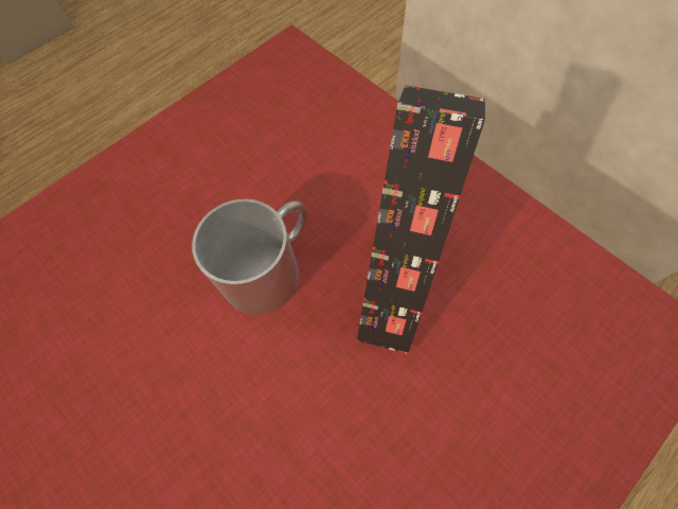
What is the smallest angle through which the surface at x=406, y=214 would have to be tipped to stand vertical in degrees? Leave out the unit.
24

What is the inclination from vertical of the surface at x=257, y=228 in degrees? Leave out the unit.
0

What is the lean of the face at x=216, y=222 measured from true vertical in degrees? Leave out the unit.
0

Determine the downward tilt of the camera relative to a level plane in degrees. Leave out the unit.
66

